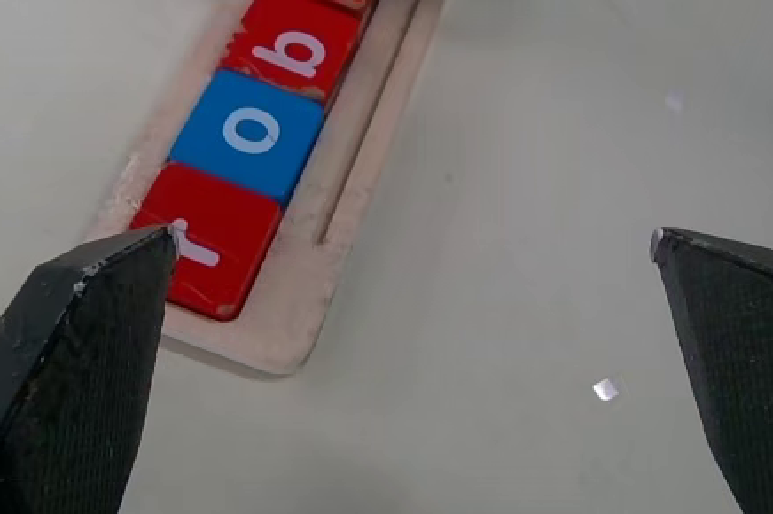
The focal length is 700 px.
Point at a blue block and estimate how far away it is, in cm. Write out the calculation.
Pixel: (252, 132)
Edges: (193, 110), (308, 157)
Apparent size = √((308 − 193)² + (157 − 110)²) = 124 px
Real size ≈ 3.2 cm
Depth = focal length × real size / apparent size = 700 × 3.2 / 124 = 18.1 cm
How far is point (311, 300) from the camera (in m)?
0.167
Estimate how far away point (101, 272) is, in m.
0.077
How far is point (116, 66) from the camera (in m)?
0.195
